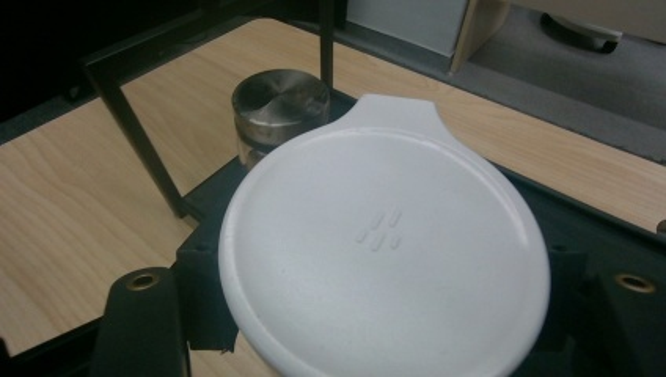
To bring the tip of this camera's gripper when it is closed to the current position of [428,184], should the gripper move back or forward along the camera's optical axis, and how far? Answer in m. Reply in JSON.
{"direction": "back", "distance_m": 0.031}

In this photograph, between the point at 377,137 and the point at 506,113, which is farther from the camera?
the point at 506,113

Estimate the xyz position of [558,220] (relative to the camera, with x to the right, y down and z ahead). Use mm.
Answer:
(195, 26, 291)

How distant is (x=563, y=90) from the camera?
1496mm

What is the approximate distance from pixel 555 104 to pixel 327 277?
1703mm

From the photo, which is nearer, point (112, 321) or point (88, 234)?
point (112, 321)

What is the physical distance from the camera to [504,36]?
1.797m

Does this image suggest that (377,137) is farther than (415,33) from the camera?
No

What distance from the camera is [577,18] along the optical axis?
1177mm

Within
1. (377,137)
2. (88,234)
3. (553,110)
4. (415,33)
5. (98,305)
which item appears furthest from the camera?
(415,33)

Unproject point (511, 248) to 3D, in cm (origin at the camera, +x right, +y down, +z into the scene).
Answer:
(3.8, 1.2, 7.2)

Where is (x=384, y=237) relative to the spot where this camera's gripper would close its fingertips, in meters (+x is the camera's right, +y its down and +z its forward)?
(0.002, 0.002, -0.039)

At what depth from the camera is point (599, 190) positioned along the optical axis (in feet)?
1.067

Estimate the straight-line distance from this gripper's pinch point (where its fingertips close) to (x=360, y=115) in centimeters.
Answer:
3.3

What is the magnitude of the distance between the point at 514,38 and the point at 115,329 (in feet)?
7.101

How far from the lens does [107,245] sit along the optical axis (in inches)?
11.18

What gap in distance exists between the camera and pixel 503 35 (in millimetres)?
1805

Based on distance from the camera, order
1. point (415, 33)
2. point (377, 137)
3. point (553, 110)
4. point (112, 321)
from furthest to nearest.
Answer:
1. point (415, 33)
2. point (553, 110)
3. point (377, 137)
4. point (112, 321)

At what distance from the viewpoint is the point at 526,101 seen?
1.448 meters

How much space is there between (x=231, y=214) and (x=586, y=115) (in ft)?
5.642

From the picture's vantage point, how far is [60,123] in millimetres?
382

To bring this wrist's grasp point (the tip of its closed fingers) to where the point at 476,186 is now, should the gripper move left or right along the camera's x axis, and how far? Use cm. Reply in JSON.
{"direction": "right", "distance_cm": 2.6}

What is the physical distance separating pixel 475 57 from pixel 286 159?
72.98 inches

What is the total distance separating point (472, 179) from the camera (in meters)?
0.082

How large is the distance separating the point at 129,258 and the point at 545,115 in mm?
1566

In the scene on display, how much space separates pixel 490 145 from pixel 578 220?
0.112 metres

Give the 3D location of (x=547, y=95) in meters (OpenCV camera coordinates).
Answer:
(0.939, -0.413, 1.474)
